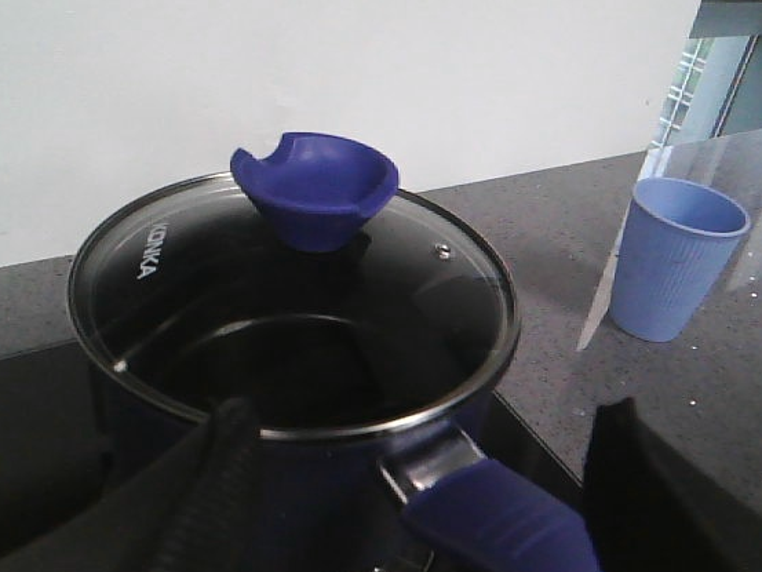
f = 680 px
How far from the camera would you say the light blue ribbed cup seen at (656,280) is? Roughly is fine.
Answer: Its depth is about 48 cm.
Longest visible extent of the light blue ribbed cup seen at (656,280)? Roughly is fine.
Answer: 12 cm.
